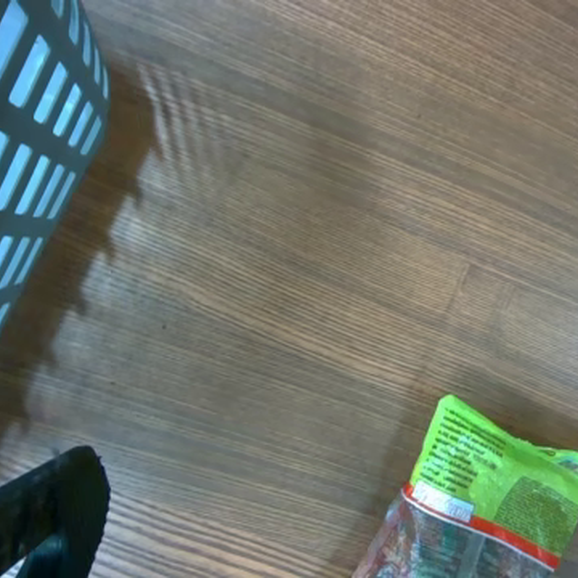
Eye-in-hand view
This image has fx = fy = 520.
(1) Relative to the gripper, how far over to the left or right is the packet seen at (484, 512) in millimeters? Digits only. Use signs: + is left.
Solution: -75
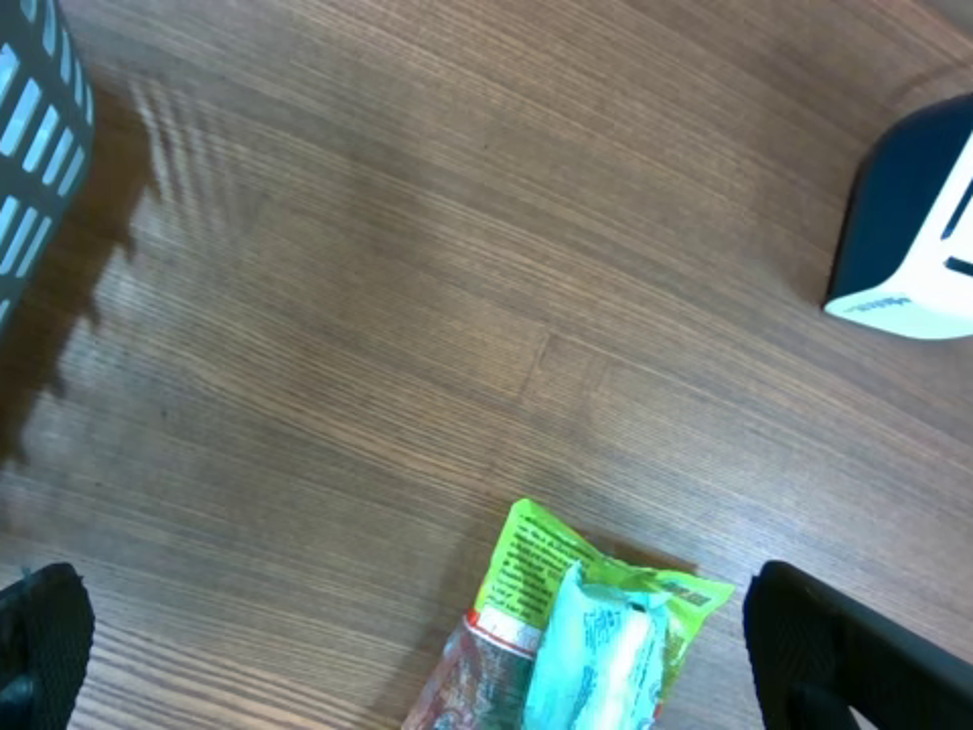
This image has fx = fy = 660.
(2) Relative to the gripper, how far over to the left or right is the green packet in millimeters? Digits only. Positive means left.
Solution: -59
